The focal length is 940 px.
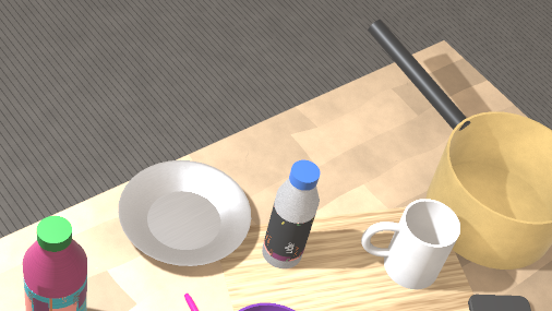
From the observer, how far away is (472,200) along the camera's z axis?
1039 millimetres

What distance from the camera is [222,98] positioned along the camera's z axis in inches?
97.90

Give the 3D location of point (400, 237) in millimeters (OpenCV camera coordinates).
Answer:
(137, 90, 1023)

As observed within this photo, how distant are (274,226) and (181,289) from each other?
0.395ft

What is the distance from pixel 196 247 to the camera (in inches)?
41.24

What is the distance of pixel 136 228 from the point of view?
104.0 centimetres

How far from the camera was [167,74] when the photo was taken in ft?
8.24

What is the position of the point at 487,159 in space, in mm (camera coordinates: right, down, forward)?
(272, 6, 1198)

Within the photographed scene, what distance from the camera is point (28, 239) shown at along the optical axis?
1.02m

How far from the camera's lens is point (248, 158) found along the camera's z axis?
114.9 cm

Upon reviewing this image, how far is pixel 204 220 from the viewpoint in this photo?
3.519 feet

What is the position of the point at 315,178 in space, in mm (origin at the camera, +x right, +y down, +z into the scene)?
(40, 23, 954)

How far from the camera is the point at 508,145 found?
117.4 centimetres
